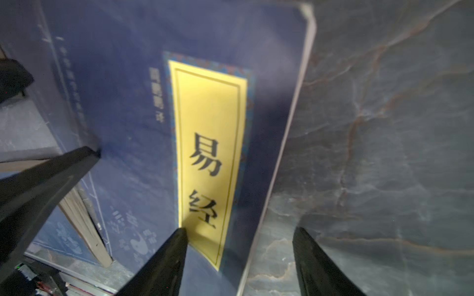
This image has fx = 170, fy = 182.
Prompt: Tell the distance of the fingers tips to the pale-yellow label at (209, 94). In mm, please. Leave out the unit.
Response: 76

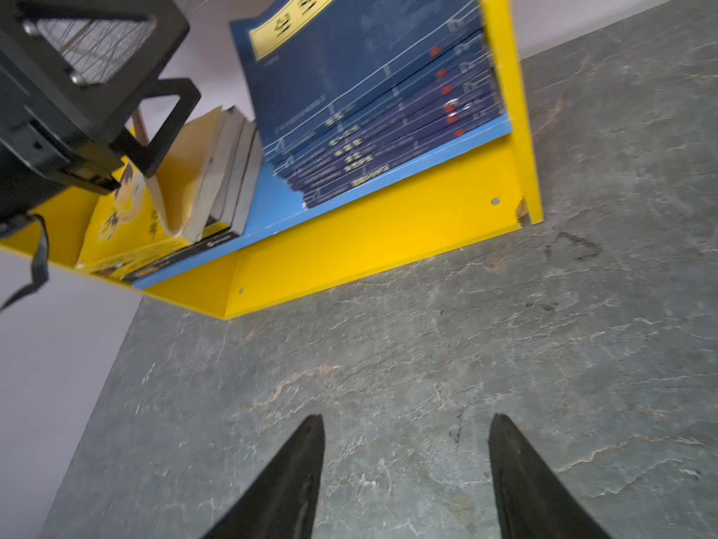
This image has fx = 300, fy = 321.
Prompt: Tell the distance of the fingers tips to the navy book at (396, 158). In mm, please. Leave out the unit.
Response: 199

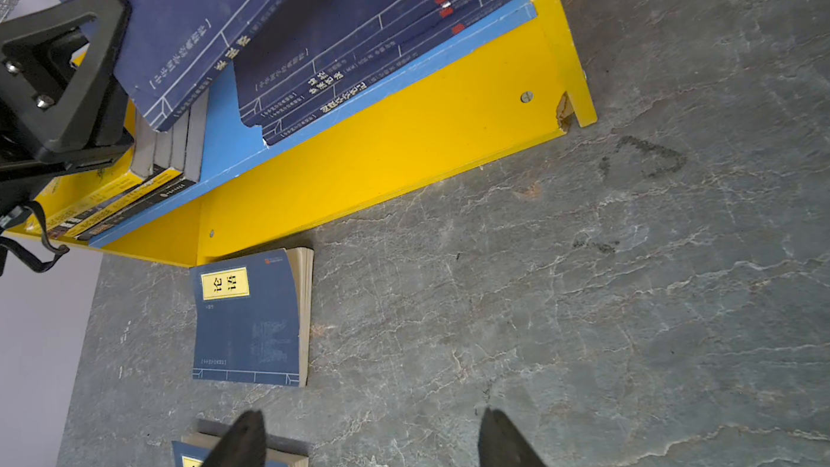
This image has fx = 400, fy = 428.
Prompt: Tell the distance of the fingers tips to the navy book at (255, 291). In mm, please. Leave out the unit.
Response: 377

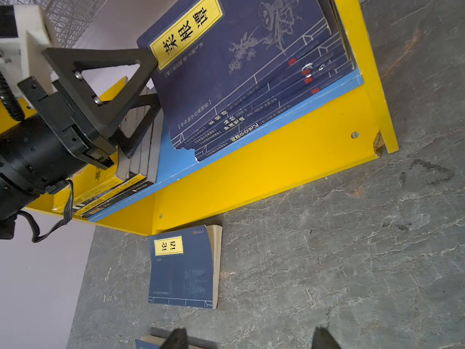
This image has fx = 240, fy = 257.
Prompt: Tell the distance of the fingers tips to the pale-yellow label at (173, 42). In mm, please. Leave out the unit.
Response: 260

